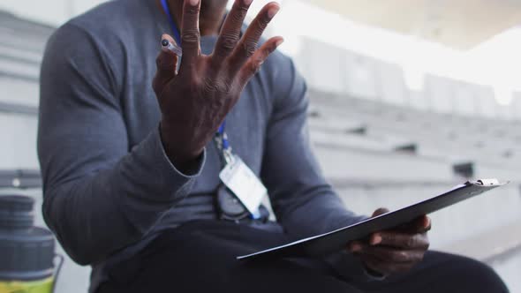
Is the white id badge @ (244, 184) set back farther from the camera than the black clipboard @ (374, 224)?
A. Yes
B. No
A. Yes
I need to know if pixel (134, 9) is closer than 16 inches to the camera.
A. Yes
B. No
B. No
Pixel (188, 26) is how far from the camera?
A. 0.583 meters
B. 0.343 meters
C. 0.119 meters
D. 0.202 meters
A. 0.583 meters
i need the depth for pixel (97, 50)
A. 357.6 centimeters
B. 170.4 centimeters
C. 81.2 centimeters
C. 81.2 centimeters
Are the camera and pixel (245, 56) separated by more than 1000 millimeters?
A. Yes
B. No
B. No
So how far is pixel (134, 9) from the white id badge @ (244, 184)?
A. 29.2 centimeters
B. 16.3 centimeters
A. 29.2 centimeters
